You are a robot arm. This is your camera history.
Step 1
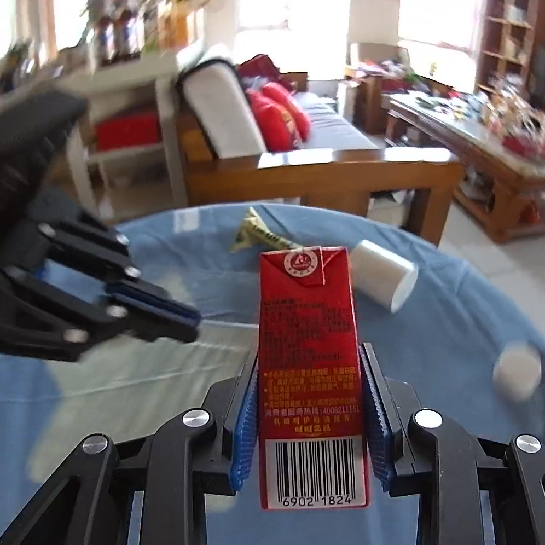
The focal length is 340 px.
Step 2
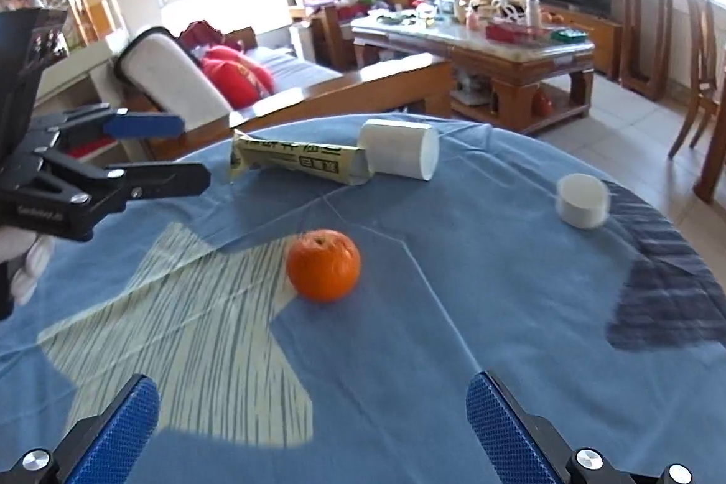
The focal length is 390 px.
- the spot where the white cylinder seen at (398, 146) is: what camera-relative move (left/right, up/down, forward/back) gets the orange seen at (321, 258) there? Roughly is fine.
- 2 inches right, 3 inches up, 2 inches forward
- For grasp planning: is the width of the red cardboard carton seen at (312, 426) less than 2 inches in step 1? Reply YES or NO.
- YES
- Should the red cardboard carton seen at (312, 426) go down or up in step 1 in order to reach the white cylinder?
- up
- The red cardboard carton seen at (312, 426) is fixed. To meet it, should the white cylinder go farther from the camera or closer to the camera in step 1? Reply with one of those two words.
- closer
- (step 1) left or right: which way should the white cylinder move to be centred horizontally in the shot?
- left
